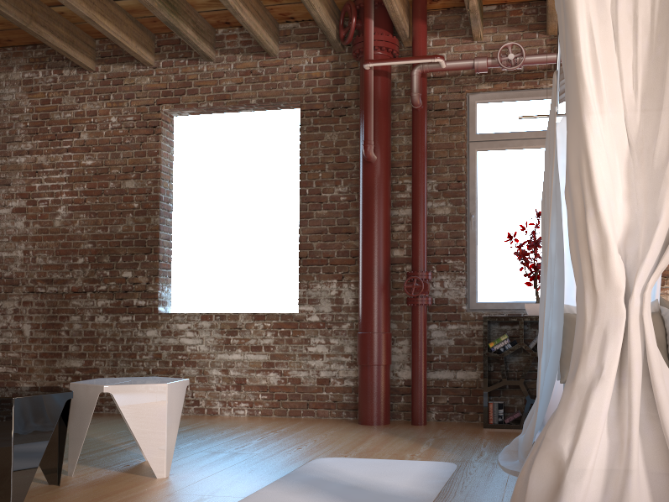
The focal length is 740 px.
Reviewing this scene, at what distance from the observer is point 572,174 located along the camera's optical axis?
2.40m

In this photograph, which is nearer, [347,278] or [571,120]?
[571,120]

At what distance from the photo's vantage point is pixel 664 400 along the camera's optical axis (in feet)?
7.20

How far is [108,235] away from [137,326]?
0.87 meters

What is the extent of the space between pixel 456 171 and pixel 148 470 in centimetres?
333

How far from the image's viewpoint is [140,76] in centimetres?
690

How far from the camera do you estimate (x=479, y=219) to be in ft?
19.7

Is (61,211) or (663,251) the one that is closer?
(663,251)

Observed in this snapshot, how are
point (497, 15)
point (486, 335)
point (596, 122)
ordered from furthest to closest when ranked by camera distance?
point (497, 15) → point (486, 335) → point (596, 122)

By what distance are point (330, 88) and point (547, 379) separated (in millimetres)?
3391

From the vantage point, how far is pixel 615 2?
2362 mm

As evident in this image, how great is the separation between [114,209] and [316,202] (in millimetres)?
1893

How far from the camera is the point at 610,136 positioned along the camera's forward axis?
233 centimetres

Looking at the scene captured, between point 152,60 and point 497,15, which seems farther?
point 152,60

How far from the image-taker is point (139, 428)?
12.6 ft

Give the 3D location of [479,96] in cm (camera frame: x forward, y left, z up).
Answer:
(608, -119, 127)

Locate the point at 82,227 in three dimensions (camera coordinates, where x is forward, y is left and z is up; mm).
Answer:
(6918, 2260, 201)

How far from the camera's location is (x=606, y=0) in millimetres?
2359

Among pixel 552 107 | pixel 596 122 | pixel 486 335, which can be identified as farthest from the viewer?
pixel 486 335

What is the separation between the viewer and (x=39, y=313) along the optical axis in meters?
6.96

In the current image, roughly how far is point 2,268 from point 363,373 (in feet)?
12.0

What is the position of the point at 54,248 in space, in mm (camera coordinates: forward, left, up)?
(6988, 2537, 19)

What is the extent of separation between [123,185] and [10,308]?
157cm
